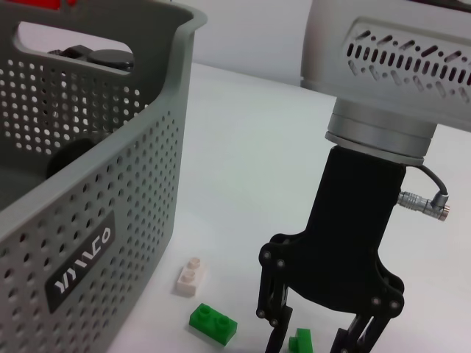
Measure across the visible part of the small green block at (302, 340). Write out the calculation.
Physical size ≈ 1.5 cm
Endpoints: (288, 340), (311, 340)
Size in pixels = 311 - 288 = 23 px
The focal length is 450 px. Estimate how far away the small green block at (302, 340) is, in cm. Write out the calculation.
Distance = focal length * physical size / size in pixels = 450 * 1.5 / 23 = 29.3 cm
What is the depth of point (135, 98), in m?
0.375
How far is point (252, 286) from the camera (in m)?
0.365
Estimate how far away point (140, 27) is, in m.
0.345
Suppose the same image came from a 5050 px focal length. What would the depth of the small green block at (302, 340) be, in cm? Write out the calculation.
Distance = focal length * physical size / size in pixels = 5050 * 1.5 / 23 = 329.3 cm
